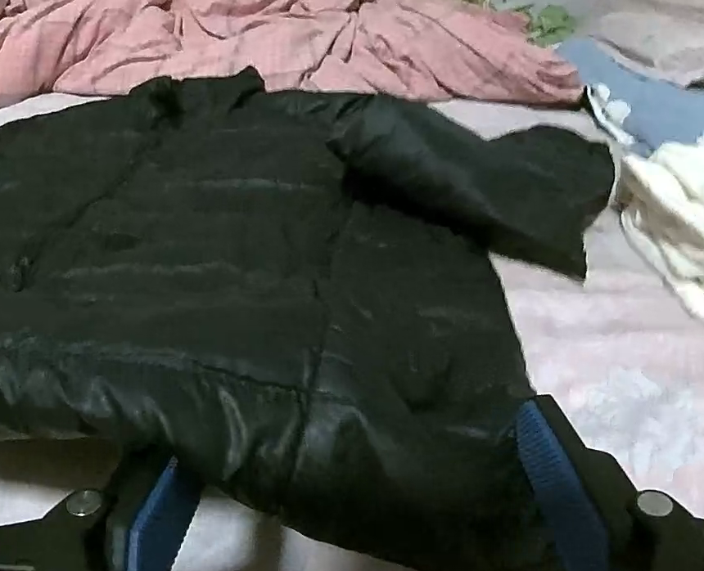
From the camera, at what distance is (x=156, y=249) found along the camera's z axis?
28.7 cm

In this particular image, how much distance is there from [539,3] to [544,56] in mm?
821

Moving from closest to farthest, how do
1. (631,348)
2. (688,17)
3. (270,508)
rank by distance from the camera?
(270,508), (631,348), (688,17)

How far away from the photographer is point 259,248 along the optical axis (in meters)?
0.296

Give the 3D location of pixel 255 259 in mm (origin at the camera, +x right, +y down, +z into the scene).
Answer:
(-55, -15, 284)

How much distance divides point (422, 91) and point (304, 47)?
0.174m

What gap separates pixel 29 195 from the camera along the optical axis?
34.2 centimetres

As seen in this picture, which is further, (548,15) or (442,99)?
(548,15)

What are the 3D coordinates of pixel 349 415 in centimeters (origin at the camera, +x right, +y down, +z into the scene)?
(-0.1, 3.1, 11.6)

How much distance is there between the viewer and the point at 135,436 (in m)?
0.105

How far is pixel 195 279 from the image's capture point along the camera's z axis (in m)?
0.261

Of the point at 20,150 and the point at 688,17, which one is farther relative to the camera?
the point at 688,17

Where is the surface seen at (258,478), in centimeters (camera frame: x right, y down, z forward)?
(-2.1, 4.4, 10.7)

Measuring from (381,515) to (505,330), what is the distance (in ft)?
0.508

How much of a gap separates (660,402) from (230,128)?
43.6 cm

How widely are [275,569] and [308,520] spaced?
56 millimetres

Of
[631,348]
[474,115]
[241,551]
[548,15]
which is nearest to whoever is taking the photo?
[241,551]

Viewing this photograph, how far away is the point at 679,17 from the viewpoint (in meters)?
0.704

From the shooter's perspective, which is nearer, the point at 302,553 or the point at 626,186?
the point at 302,553

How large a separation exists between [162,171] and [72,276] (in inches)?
6.28

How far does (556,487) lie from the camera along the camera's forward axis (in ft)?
0.286

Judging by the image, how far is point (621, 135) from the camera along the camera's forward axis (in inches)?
23.17

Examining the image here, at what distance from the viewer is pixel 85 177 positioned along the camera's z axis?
37.6cm
